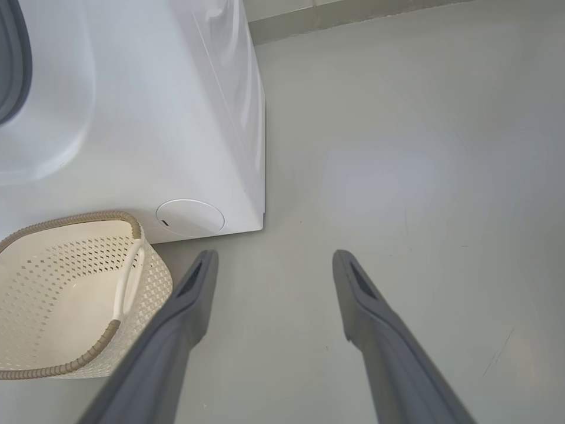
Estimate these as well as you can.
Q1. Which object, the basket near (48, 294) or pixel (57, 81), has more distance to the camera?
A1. basket near (48, 294)

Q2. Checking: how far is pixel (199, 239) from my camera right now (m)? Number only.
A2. 0.496

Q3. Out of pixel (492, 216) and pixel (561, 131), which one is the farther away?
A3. pixel (561, 131)

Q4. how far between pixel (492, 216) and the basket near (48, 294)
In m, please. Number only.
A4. 0.722

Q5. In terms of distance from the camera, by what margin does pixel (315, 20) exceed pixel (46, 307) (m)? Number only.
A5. 0.362

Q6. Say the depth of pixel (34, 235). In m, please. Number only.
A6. 0.420

